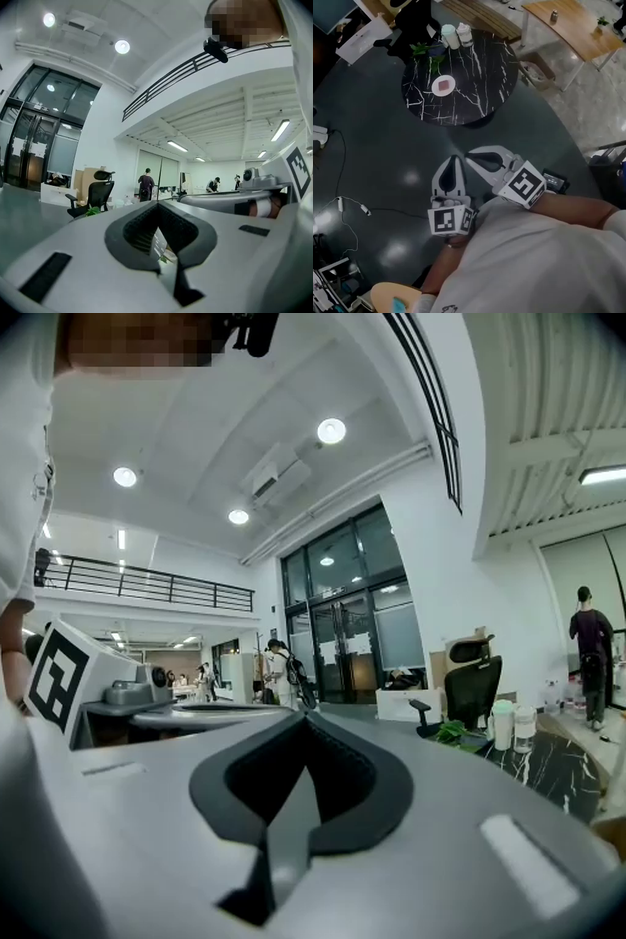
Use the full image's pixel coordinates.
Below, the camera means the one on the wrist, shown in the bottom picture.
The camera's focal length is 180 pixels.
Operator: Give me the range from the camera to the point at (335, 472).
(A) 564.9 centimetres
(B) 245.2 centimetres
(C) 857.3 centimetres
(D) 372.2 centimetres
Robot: D
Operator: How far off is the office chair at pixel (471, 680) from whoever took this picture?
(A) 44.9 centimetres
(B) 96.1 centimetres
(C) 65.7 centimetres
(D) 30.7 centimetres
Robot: B
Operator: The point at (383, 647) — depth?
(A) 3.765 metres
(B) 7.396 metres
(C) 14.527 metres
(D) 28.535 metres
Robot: A
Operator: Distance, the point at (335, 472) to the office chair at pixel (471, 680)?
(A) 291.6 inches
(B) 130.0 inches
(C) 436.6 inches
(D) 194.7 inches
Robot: D
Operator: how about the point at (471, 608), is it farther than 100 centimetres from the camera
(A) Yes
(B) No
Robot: A
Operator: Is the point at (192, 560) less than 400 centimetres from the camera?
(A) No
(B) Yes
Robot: A
